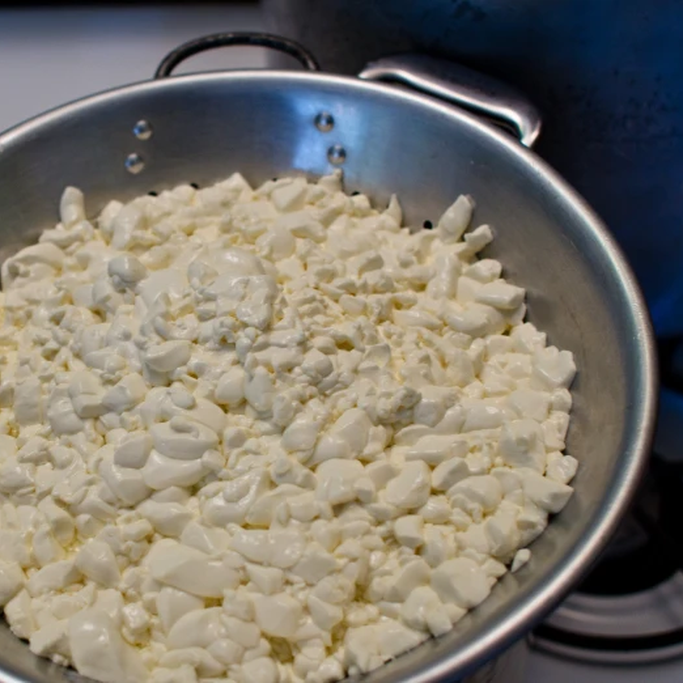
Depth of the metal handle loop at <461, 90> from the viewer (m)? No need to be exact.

~0.64 m.

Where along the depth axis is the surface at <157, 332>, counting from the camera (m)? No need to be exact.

~0.59 m.

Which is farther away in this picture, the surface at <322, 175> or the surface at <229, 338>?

The surface at <322, 175>.

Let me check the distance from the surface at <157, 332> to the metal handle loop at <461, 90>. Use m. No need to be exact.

~0.18 m.

